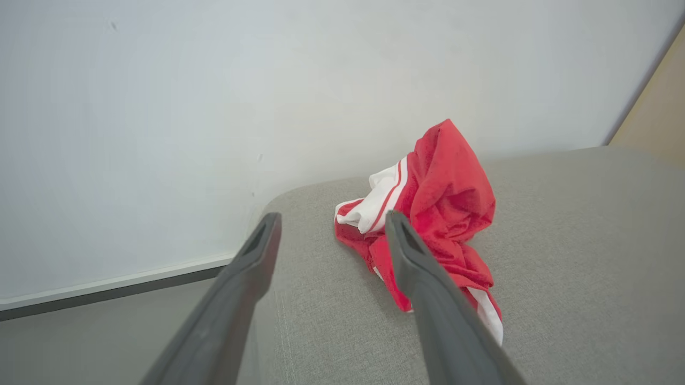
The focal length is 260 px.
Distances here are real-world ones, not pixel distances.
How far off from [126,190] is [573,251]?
78.0cm

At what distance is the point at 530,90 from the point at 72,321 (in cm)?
123.9

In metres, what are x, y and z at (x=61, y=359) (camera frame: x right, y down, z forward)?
(-0.594, 0.307, 0.513)

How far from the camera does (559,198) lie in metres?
0.47

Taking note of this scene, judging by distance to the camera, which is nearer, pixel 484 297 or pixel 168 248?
pixel 484 297

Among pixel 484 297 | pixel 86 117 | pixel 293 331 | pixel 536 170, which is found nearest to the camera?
pixel 484 297

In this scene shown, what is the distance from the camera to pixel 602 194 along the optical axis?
48.0cm

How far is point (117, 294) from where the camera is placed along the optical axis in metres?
0.63

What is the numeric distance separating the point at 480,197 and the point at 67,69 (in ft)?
1.98

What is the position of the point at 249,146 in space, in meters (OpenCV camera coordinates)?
(-0.193, -0.136, 0.533)

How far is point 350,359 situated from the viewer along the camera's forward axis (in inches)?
10.44

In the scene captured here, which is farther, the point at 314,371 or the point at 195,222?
the point at 195,222

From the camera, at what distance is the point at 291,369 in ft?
0.91

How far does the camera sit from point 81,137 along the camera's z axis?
0.43m

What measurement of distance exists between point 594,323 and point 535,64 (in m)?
0.61

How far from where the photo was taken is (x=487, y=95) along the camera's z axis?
62.5 cm

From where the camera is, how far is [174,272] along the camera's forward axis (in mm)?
655
